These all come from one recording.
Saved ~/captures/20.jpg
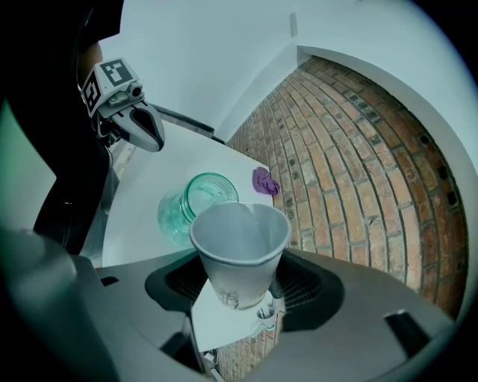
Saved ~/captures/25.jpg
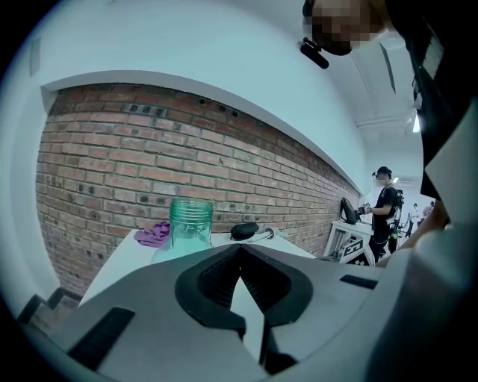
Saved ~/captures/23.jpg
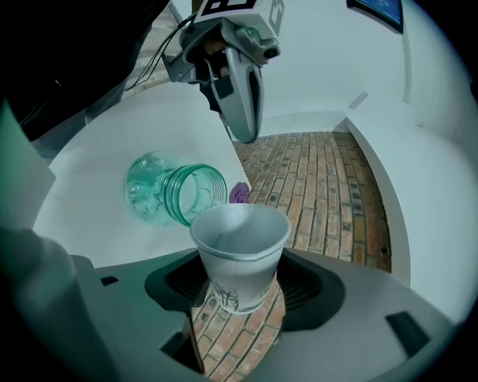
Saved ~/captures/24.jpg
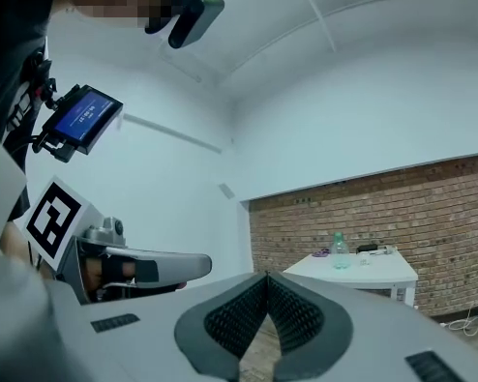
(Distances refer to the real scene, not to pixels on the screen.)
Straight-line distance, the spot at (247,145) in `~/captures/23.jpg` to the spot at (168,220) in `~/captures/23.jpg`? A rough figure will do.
42 inches
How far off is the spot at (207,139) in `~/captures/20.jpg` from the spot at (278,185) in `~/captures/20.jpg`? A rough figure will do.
16 inches
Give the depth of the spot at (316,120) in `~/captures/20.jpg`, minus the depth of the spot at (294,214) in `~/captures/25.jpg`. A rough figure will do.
-17 inches
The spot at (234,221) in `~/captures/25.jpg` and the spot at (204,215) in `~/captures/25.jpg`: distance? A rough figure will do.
20 inches
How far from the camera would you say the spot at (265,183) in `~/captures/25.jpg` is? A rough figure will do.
28 inches
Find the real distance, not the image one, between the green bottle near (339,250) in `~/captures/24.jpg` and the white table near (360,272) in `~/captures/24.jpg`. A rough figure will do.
8 inches
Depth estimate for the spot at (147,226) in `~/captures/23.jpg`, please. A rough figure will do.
9 inches
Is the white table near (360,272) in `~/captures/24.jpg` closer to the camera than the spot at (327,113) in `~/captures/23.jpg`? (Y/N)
Y
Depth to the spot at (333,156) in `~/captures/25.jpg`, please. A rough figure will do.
34 inches
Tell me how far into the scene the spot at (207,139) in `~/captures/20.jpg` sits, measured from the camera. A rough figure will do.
18 inches
